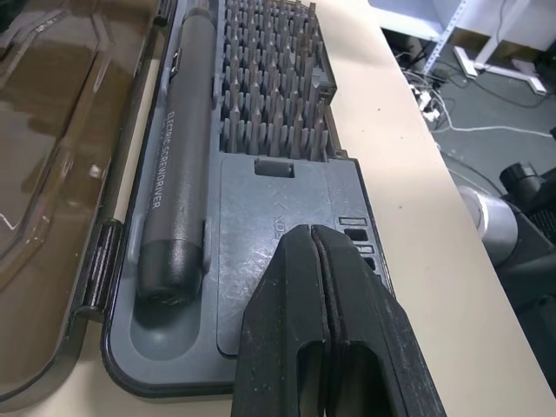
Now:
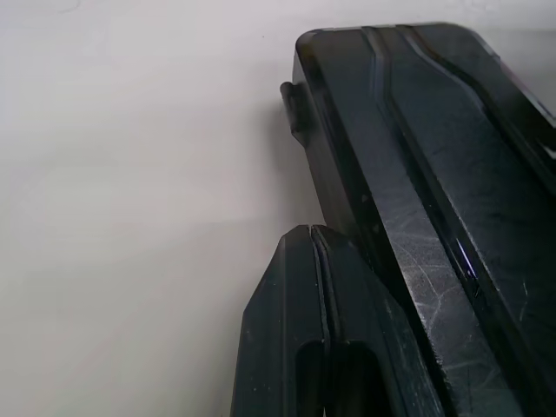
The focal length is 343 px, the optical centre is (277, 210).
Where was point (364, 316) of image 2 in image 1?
on the gripper
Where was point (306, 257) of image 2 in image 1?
on the gripper
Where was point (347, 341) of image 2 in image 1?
on the gripper
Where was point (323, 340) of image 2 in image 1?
on the gripper
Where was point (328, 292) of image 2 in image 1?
on the gripper
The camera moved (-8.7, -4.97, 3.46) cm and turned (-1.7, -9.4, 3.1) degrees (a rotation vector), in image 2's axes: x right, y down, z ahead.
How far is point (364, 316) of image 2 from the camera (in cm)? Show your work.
Match in image 1: it moves with the camera, so can't triangulate
Depth by eye ≈ 6.0 cm
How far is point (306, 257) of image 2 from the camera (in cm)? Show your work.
Match in image 1: it moves with the camera, so can't triangulate
Depth by eye ≈ 7.4 cm
